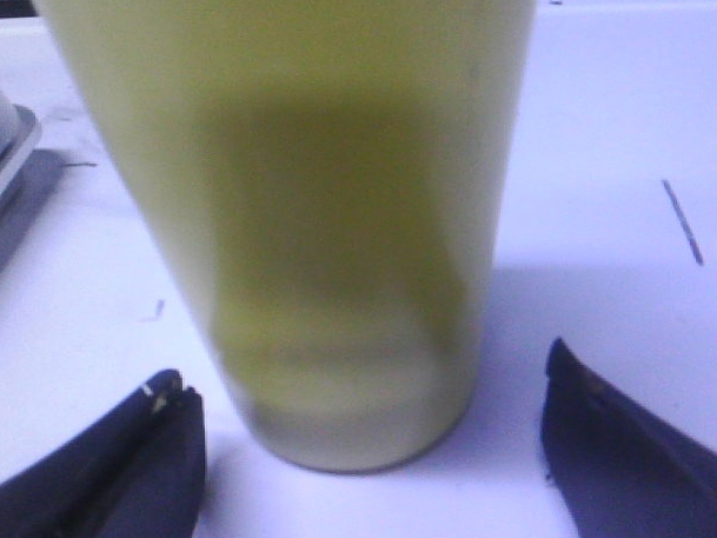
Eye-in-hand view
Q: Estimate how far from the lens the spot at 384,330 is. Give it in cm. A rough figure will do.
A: around 9 cm
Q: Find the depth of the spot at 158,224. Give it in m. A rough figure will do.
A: around 0.09 m
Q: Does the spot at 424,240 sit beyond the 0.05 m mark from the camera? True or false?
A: true
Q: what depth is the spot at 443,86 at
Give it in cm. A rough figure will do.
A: around 7 cm
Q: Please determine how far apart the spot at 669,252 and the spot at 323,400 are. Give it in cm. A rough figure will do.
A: around 12 cm
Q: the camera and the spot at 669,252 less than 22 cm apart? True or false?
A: true
